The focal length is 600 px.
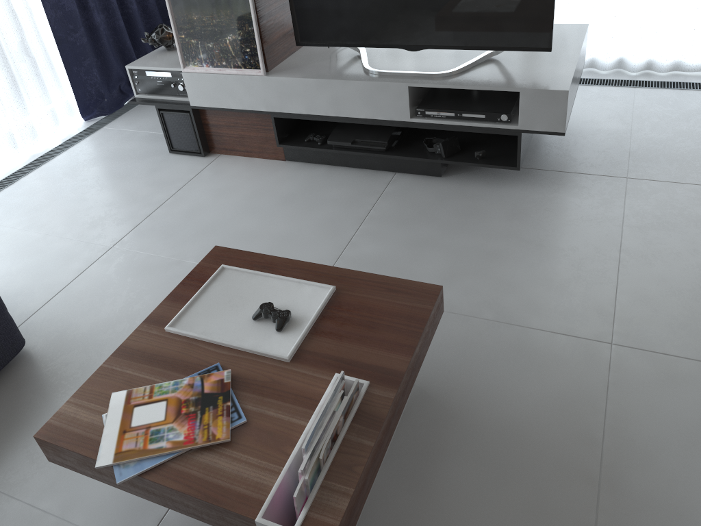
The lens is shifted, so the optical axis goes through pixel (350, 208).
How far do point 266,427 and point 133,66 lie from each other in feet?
8.32

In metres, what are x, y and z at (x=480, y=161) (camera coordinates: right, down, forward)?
(0.59, -0.22, 2.77)

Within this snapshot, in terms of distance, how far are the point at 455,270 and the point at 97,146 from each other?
2485 mm

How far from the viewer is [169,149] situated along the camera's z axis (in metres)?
3.50

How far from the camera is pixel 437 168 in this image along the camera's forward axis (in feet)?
9.60

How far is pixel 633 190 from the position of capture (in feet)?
8.75

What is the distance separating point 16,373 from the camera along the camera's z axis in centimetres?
214

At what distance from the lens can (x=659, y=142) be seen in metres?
3.00

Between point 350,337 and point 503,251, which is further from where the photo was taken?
point 503,251

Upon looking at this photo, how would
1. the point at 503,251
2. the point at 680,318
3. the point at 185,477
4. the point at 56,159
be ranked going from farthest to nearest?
1. the point at 56,159
2. the point at 503,251
3. the point at 680,318
4. the point at 185,477

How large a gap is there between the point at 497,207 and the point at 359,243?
2.09 feet

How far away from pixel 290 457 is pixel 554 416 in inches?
32.8

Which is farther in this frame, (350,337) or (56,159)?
(56,159)

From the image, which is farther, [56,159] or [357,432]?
[56,159]

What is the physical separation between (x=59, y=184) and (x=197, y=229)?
108cm

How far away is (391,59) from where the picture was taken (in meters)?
2.96

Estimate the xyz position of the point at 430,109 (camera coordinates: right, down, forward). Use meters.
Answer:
(0.36, -0.44, 2.71)

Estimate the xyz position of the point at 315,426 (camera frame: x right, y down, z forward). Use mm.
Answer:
(-76, 478, 1331)

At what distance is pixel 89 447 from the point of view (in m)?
1.42

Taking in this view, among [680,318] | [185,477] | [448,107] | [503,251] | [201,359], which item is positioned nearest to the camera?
[185,477]

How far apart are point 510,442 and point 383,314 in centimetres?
50

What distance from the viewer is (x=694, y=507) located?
1.48 m

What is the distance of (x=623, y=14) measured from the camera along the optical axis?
361cm
